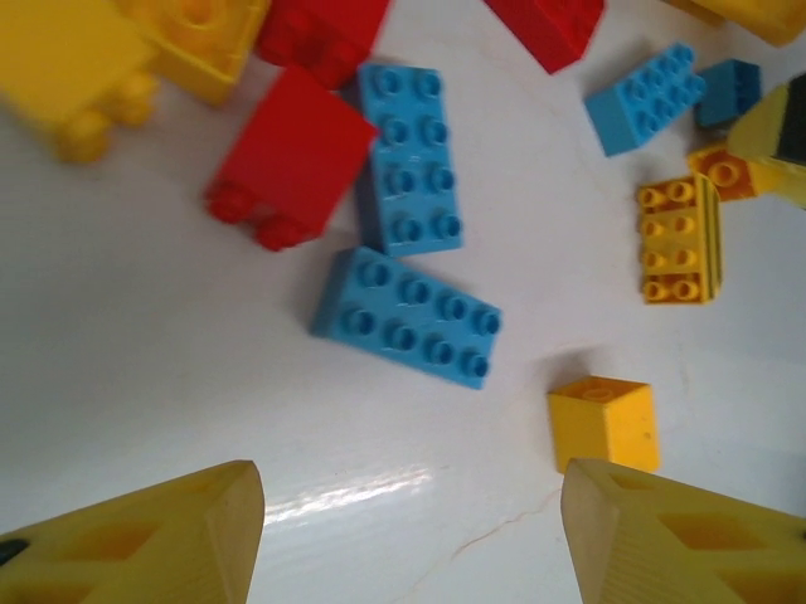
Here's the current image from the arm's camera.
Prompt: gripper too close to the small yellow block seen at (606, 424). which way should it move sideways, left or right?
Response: left

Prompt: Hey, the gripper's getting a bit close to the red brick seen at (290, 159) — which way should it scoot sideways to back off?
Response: right

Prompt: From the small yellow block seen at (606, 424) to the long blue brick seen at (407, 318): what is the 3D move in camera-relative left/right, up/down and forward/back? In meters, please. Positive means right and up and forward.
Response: -0.081, +0.044, -0.035

